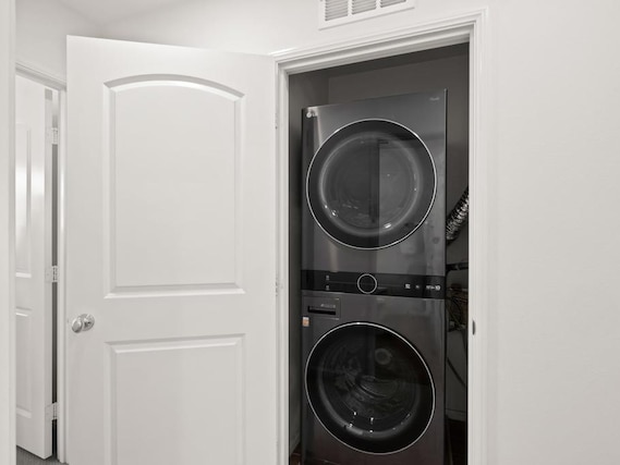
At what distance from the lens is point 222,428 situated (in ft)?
5.07

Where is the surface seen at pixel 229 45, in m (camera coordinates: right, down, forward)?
(-0.38, -0.89, 1.69)

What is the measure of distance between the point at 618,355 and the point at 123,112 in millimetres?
2029

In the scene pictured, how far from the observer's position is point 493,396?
127 centimetres

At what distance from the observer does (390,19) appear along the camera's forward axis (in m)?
1.41

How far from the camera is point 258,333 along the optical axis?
5.19ft

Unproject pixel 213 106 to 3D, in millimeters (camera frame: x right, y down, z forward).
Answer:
(-418, -546, 1539)

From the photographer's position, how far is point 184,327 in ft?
4.99

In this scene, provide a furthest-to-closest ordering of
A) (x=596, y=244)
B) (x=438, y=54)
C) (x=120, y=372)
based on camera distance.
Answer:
(x=438, y=54), (x=120, y=372), (x=596, y=244)

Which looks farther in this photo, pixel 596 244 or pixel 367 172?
pixel 367 172

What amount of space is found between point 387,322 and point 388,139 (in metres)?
0.85

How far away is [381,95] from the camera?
2669 millimetres

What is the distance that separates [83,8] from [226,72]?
972 mm

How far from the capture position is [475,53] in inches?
50.9

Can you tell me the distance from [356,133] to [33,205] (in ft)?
6.29

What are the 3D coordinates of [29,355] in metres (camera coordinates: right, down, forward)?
(-1.60, 0.70, 2.07)

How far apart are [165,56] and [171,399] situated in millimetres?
1452

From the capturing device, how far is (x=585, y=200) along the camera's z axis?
1163mm

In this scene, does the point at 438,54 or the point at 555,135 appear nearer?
the point at 555,135

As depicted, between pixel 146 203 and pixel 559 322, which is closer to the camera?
pixel 559 322

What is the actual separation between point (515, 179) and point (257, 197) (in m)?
1.03

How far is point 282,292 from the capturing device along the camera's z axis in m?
1.65

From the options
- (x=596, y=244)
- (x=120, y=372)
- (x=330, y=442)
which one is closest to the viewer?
(x=596, y=244)
